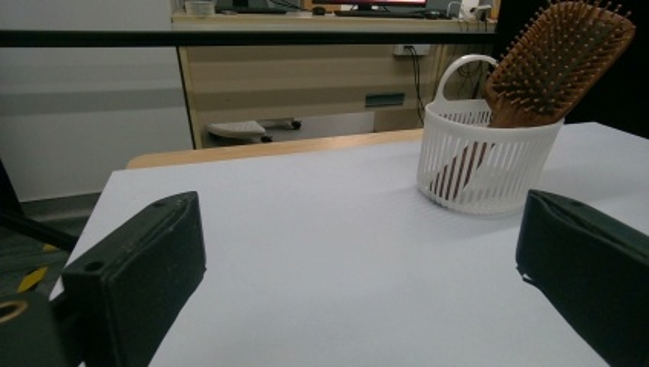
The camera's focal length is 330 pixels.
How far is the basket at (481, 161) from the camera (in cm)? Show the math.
Physical span ≈ 12.6 cm
Opposite edges: (425, 111), (540, 169)
Apparent span = √((540 - 425)² + (169 - 111)²) = 129 px
Distance = focal length · physical span / apparent span = 330 · 12.6 / 129 = 32.2 cm
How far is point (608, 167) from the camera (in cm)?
44.7
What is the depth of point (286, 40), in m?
1.06
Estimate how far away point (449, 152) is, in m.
0.32
